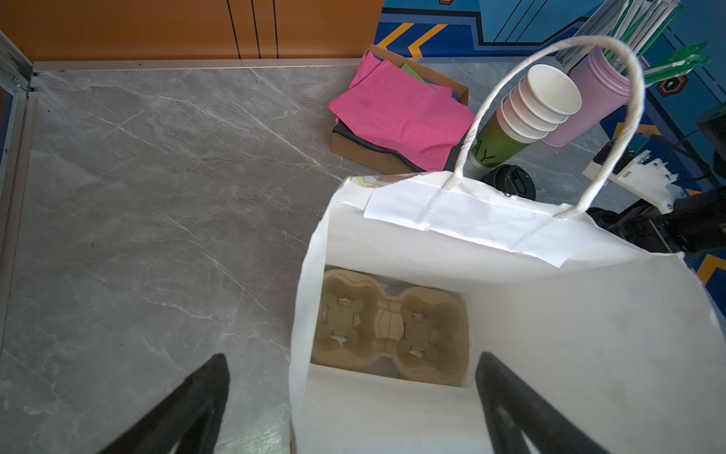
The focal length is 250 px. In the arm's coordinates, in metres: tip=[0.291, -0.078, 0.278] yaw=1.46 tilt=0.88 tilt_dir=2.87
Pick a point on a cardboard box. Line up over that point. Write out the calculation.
Cardboard box: at (384, 163)
Spot straight below the gripper: (313, 347)
Offset right in the picture ~ 0.104 m
Offset up in the picture ~ 0.263 m
Picture right, in the arm's axes = (cos(yaw), sin(yaw)) = (cos(1.46), sin(1.46)) = (0.111, 0.994)
Picture up, in the arm's axes = (-sin(yaw), cos(yaw)) = (-0.994, 0.111)
Move = offset right * picture right + offset up * picture up = 0.104 * (0.111, 0.994) + 0.263 * (-0.994, 0.111) = (-0.250, 0.133) m
New position = tip + move = (0.291, -0.078) + (-0.250, 0.133) = (0.041, 0.055) m
Length of the move = sqrt((-0.250)**2 + 0.133**2) = 0.283 m
Lined up already (within 0.02 m)? 0.283 >= 0.02, so no
